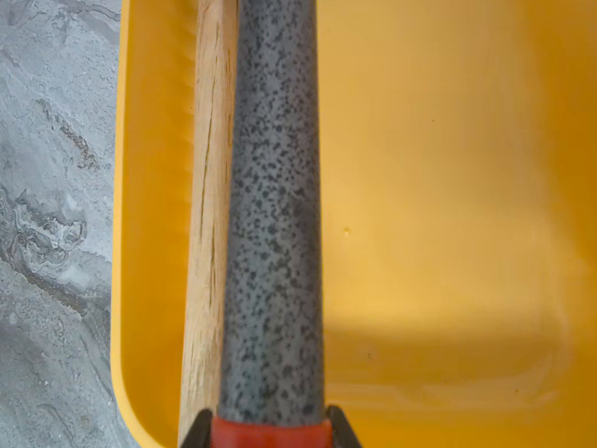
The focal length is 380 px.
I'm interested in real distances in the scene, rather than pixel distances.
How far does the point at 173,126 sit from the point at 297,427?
0.737 feet

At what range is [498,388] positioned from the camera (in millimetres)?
204

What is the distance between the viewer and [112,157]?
0.329 metres

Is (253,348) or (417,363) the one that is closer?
(253,348)

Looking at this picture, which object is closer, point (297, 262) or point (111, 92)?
point (297, 262)

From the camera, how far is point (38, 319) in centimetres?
33.0

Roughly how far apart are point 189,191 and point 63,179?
175 millimetres

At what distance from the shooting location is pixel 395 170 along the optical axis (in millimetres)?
237

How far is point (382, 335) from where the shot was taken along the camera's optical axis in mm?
227

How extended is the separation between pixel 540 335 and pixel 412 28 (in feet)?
0.589

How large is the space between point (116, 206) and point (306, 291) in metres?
0.183

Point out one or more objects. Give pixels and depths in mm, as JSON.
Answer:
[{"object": "storage box", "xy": [487, 171], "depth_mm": 221}, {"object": "small hoe", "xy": [274, 171], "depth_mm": 81}, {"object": "table", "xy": [13, 232], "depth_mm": 358}, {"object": "wooden-handled hoe", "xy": [211, 141], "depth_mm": 221}]

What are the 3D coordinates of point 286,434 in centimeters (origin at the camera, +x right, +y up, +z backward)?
(-0.2, -3.4, -6.8)

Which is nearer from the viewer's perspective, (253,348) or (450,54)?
(253,348)

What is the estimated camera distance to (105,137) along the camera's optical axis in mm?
335

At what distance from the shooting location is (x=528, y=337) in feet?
0.673

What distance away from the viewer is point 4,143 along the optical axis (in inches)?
15.10

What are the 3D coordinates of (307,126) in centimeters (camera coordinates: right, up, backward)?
(0.2, 2.1, -8.7)
